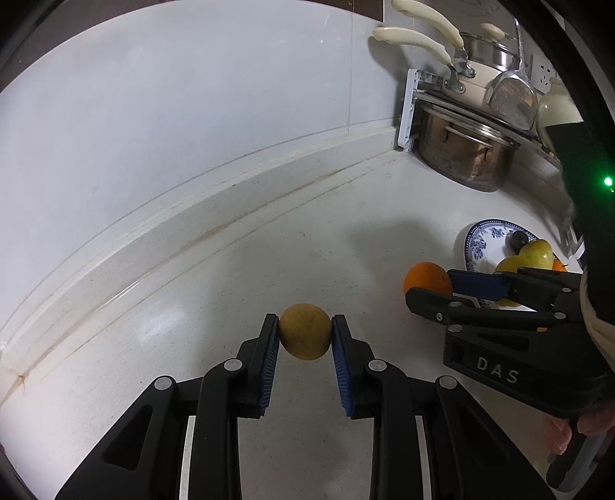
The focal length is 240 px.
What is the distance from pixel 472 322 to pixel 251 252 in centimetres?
18.2

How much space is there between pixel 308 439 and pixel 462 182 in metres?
0.400

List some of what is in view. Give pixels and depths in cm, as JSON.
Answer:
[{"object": "white counter", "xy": [231, 269], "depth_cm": 19.8}, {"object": "tiled wall", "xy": [173, 115], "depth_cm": 14.9}, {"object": "plate", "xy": [479, 240], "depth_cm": 20.7}, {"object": "yellow fruit", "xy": [305, 332], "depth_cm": 10.2}]

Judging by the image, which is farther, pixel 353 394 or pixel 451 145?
pixel 451 145

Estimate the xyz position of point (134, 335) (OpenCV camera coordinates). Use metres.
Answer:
(-0.141, 0.062, 0.150)

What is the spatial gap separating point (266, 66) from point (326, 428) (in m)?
0.301

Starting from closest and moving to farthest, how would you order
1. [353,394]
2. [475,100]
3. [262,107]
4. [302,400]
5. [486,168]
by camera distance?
[353,394]
[302,400]
[262,107]
[475,100]
[486,168]

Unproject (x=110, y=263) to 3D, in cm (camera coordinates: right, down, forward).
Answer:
(-18.0, 0.2, 16.2)

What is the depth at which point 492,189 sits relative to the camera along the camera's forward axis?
11.99 inches

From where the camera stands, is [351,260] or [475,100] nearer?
[351,260]

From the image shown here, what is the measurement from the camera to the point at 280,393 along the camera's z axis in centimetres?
13.1

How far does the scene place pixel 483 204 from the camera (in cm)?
27.8

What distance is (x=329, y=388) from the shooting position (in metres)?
0.132

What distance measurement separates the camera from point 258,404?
63mm

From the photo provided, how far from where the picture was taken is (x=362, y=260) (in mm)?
204

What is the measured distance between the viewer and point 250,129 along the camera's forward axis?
20.9 centimetres

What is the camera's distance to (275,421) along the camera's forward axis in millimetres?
118
